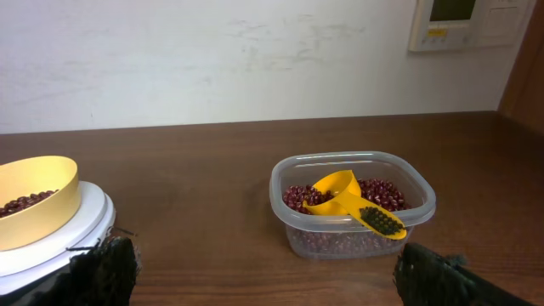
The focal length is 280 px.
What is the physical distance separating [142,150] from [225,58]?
0.800ft

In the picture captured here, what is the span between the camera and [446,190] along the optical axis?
0.39 metres

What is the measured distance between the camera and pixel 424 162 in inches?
17.88

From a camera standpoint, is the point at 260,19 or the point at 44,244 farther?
the point at 260,19

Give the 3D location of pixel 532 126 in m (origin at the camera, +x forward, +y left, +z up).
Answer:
(0.556, -0.535, 0.053)

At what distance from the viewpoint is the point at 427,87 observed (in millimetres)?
610

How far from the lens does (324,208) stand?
284mm

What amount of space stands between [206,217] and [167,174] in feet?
0.43

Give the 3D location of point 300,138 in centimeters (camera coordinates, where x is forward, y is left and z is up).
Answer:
(54.6, -6.1, 2.8)

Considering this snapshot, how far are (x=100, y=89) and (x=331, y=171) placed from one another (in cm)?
51.6

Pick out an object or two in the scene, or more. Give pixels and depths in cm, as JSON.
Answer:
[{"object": "brown wooden board", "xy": [530, 76], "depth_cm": 55.8}, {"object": "pale wall panel", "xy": [450, 20], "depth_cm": 53.4}]

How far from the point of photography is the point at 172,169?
0.46 metres

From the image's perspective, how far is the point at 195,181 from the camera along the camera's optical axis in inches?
16.87

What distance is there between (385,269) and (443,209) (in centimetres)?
13.7

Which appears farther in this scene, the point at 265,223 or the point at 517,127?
the point at 517,127

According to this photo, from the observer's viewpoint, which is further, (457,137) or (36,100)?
(36,100)

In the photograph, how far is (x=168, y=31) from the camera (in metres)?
0.53

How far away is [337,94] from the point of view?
23.95 inches
